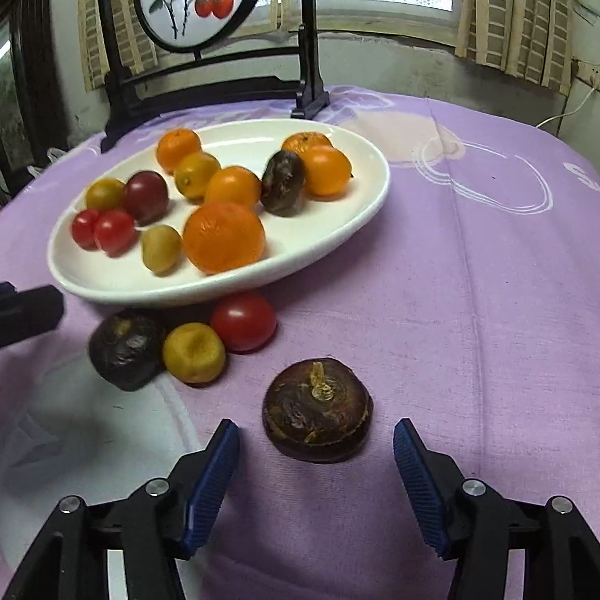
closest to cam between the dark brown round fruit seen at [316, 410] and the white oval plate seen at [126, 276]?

dark brown round fruit

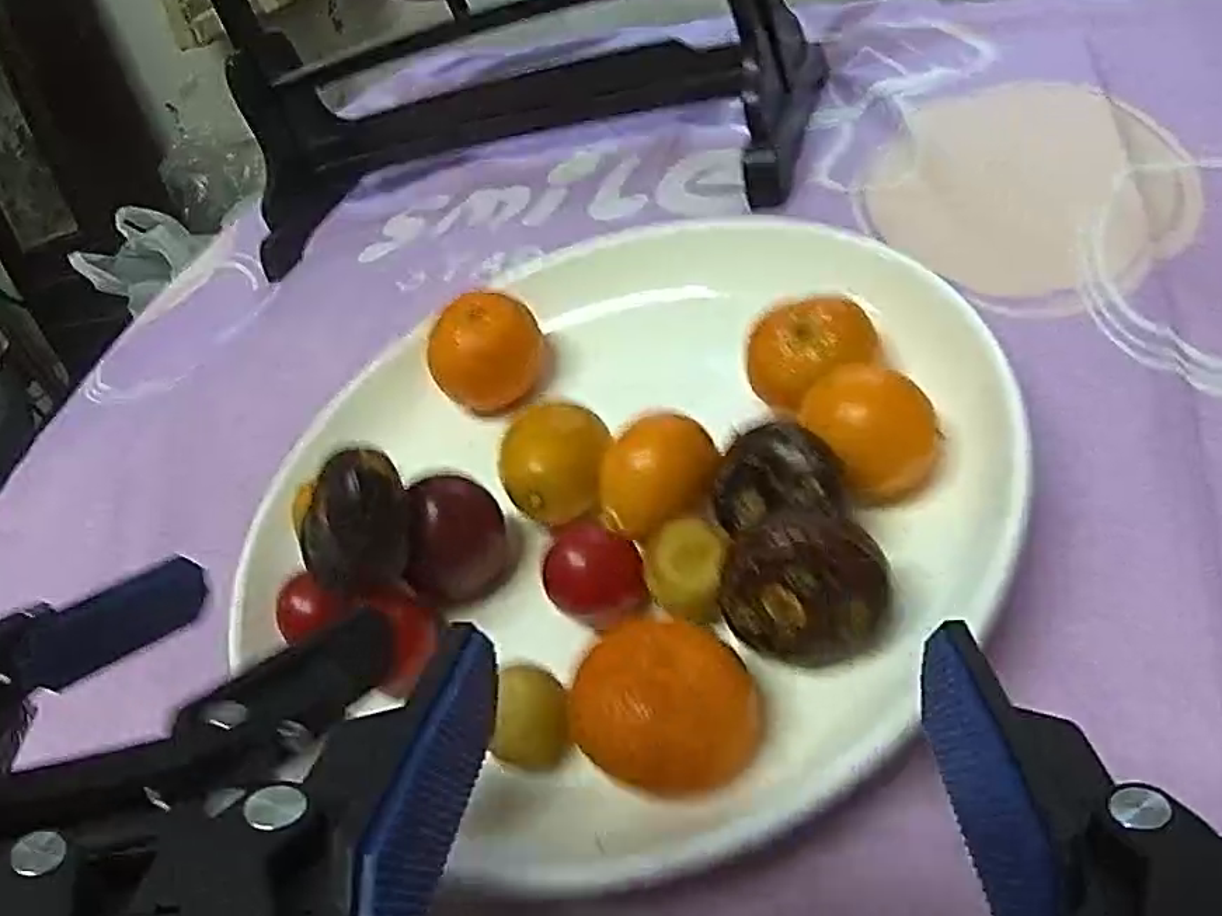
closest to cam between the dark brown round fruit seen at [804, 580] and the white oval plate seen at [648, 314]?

dark brown round fruit

